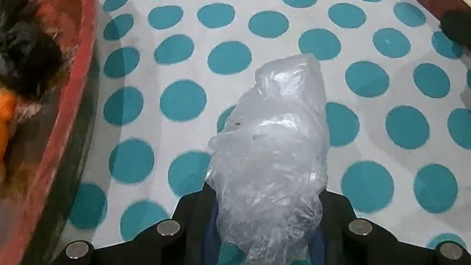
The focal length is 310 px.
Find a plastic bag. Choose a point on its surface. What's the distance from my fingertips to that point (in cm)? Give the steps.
Where the fingertips would meet: at (263, 170), depth ~ 13.1 cm
Plastic bag: at (267, 170), depth ~ 8.9 cm
Ahead = object depth - fingertip depth = 8.9 - 13.1 = -4.2 cm
Right of the fingertips ~ 0.1 cm
Down from the fingertips ~ -1.1 cm
Total distance = sqrt(ahead**2 + right**2 + down**2) = sqrt((-4.2)**2 + 0.1**2 + (-1.1)**2) = 4.3 cm
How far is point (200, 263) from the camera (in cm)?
6.7
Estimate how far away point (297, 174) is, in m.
0.088
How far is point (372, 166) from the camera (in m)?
0.131
